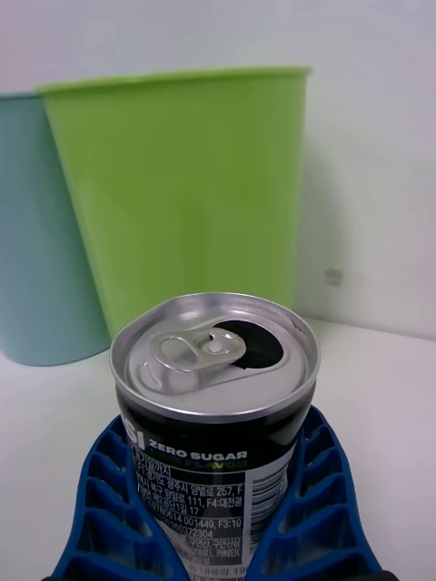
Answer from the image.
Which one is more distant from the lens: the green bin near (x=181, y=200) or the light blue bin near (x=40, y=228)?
the light blue bin
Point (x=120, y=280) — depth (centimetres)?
22 cm
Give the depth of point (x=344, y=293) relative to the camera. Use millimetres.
344 mm
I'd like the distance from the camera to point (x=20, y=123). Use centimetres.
24 cm
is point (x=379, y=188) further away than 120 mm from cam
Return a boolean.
true
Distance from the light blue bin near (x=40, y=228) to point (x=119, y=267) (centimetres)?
10 cm
